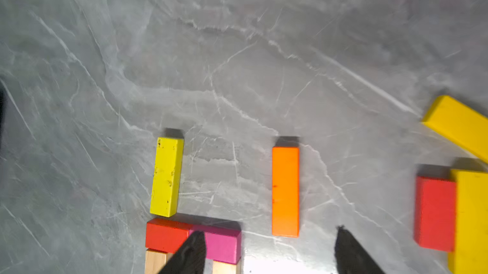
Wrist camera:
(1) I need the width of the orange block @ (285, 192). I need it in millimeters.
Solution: 28
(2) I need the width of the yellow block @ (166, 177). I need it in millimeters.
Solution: 32
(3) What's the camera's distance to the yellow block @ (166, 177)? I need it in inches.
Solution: 10.4
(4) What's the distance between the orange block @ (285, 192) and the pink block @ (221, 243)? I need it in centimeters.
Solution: 9.2
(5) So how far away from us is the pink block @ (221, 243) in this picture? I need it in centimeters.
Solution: 24.4
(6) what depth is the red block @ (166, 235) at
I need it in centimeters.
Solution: 25.8
